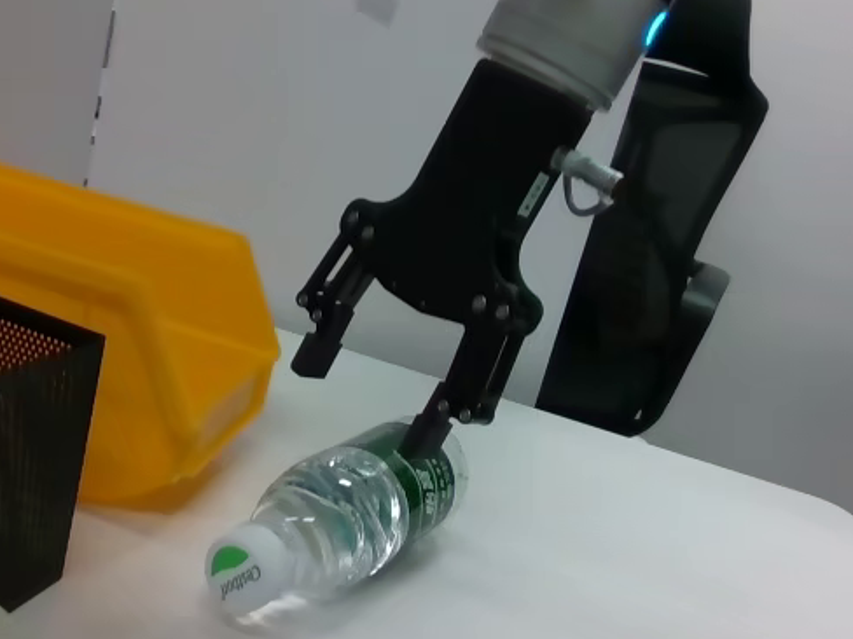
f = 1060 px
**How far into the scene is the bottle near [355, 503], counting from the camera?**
45.9 cm

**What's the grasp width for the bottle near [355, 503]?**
5.7 cm

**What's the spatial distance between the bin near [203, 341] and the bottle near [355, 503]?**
17.3 cm

